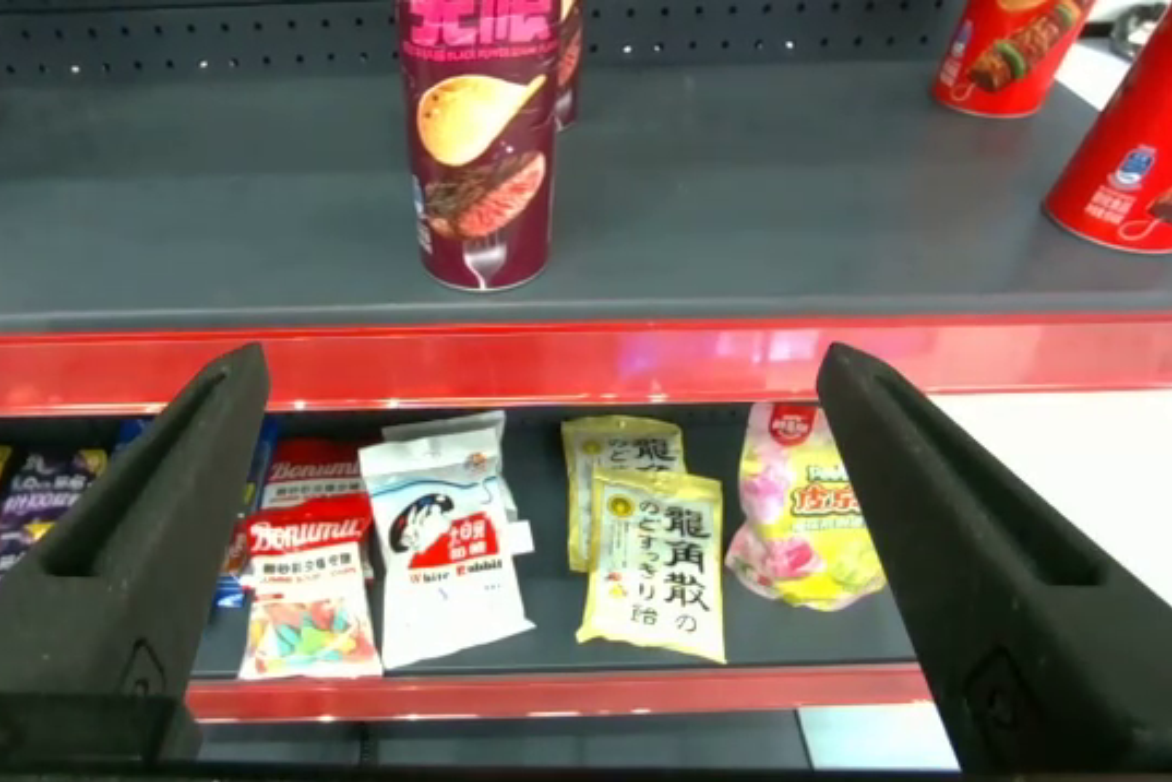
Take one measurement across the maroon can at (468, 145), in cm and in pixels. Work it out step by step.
Actual size ≈ 5.9 cm
Endpoints: (411, 145), (553, 145)
Apparent size = 553 - 411 = 142 px
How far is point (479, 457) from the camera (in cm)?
72.9
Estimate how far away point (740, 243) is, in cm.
36.8
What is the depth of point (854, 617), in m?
0.672
